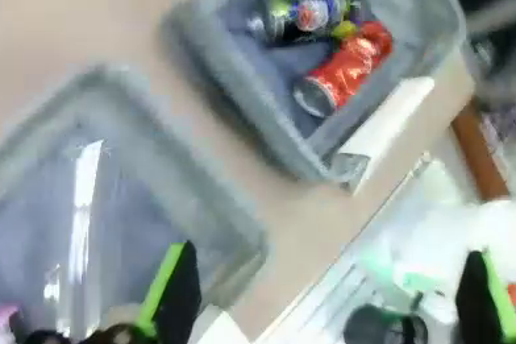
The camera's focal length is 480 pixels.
Query: From this view, does the red can at x=333, y=83 appear wider than 0.7 inches? Reply YES or NO.
Result: YES
Query: The red can at x=333, y=83 remains still. In the picture, must the dark can at x=281, y=19 travel down or up to get to it?
Result: down
